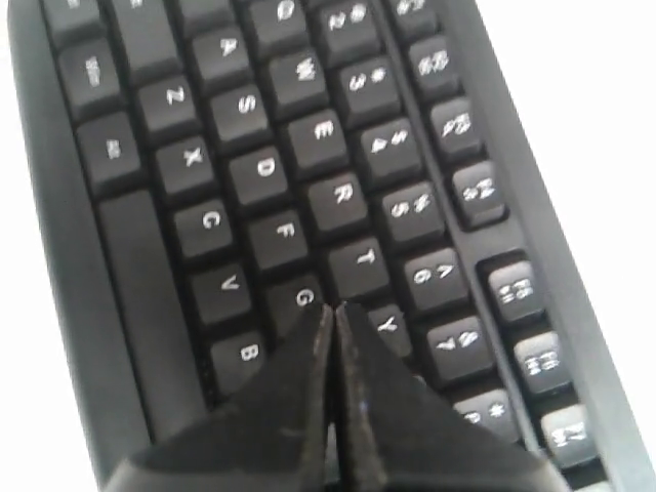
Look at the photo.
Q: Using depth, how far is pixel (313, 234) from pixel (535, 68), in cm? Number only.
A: 9.3
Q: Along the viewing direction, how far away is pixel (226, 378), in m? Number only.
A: 0.137
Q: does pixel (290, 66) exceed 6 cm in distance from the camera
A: yes
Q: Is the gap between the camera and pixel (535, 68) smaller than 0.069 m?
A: no
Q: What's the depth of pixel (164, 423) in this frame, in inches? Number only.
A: 5.4
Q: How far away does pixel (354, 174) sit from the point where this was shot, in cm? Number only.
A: 14.4
